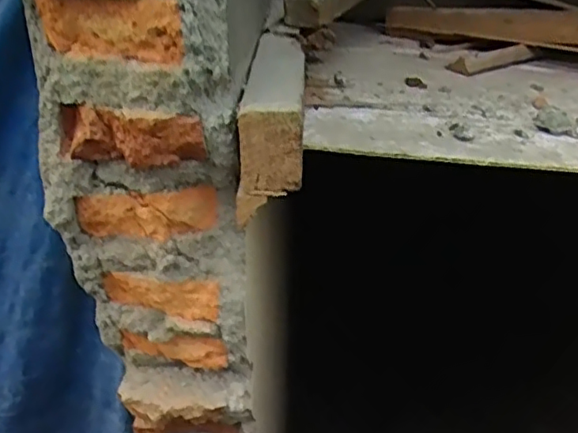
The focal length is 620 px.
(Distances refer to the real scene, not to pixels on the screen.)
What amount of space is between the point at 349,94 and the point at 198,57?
25.6 cm

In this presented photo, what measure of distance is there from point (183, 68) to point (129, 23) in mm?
44

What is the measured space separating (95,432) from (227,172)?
86.0 cm

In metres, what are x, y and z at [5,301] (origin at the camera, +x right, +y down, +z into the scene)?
(-0.447, 0.134, 0.977)

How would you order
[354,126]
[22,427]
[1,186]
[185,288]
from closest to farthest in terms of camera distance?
[185,288]
[354,126]
[1,186]
[22,427]

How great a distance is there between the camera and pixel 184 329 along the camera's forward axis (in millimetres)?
504

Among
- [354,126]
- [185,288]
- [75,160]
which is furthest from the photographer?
[354,126]

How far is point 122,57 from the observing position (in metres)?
0.39

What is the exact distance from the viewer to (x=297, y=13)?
58.4cm

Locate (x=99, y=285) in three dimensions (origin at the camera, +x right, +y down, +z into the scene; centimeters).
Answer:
(-15.5, 5.6, 50.5)

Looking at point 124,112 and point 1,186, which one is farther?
point 1,186

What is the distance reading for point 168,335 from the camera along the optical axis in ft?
1.70

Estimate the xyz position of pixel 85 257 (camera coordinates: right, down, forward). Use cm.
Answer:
(-15.8, 3.2, 48.1)

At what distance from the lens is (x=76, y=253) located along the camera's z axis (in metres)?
0.48

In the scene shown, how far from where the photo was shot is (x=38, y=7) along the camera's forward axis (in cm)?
38.4

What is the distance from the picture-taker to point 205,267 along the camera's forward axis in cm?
48.2

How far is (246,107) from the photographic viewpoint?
400mm

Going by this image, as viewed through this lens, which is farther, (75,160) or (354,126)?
(354,126)

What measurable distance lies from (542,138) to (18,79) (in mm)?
638

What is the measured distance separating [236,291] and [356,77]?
0.943ft

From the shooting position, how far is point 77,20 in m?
0.39

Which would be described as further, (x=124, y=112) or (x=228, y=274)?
(x=228, y=274)

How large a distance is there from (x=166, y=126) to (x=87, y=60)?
67mm
